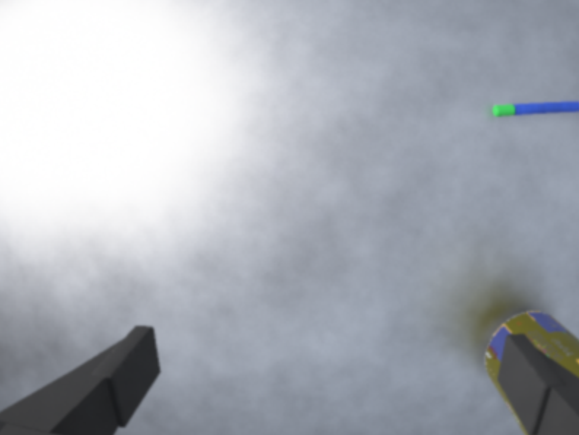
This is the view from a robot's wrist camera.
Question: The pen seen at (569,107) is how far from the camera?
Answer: Estimated at 24.5 centimetres.

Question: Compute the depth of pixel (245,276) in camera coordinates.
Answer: It's about 29.3 centimetres away.

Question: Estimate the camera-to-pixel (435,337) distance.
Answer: Around 28.7 centimetres.

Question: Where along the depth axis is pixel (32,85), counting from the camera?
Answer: That's 28.8 centimetres.

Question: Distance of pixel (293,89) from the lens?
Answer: The camera is 27.1 centimetres from pixel (293,89).

